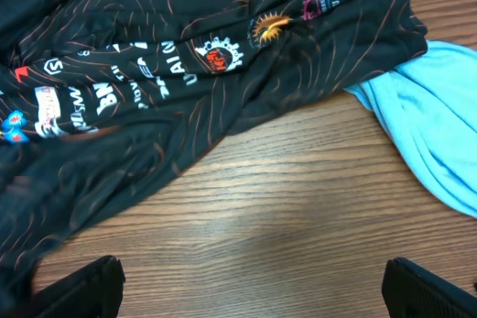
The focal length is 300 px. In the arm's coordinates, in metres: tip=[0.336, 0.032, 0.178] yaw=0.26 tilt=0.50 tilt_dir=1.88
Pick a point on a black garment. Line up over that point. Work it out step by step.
Black garment: at (167, 73)
Where the gripper would land: (258, 215)
Offset right in the picture ~ -0.088 m
Offset up in the picture ~ 0.134 m
Picture right, in the arm's axes = (cos(yaw), sin(yaw)) = (cos(0.26), sin(0.26)) = (0.966, 0.257)
Picture up, in the arm's axes = (-sin(yaw), cos(yaw)) = (-0.257, 0.966)
Move = offset right * picture right + offset up * picture up = -0.088 * (0.966, 0.257) + 0.134 * (-0.257, 0.966) = (-0.119, 0.107) m
Goal = tip + move = (0.336, 0.032) + (-0.119, 0.107) = (0.217, 0.139) m
Distance to move = sqrt((-0.119)**2 + 0.107**2) = 0.160 m
Lined up already (within 0.02 m)? 0.160 >= 0.02, so no
